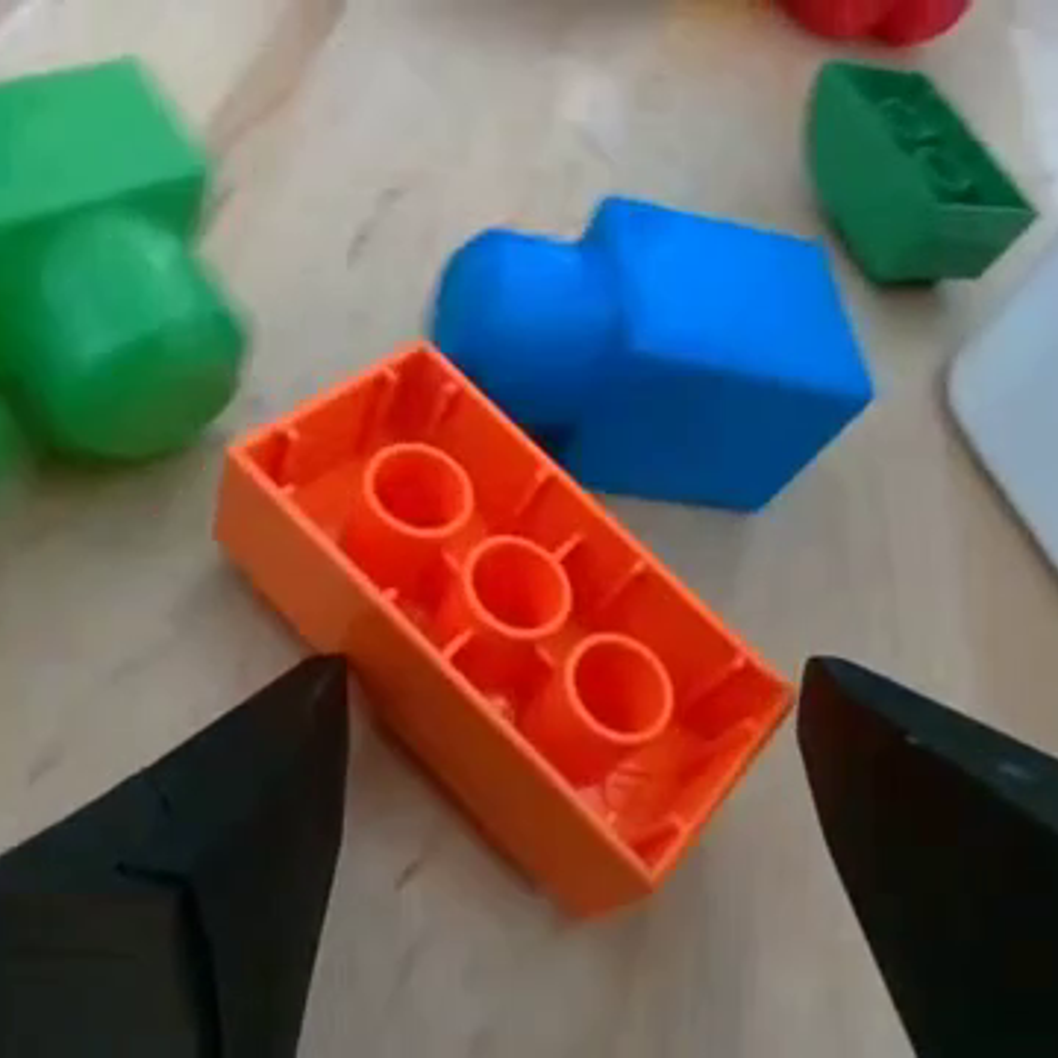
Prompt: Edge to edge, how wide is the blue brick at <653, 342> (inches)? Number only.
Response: 1.7

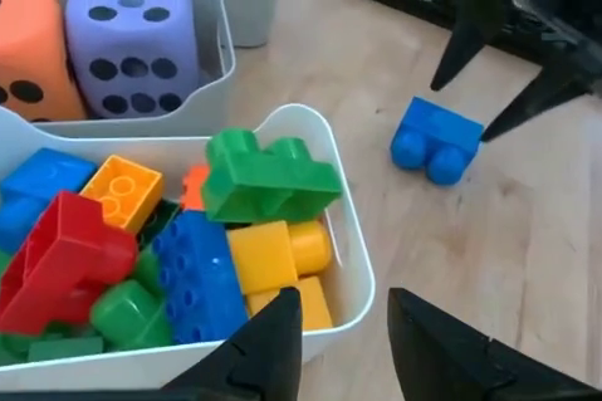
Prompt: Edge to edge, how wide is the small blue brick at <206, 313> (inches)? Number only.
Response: 1.3

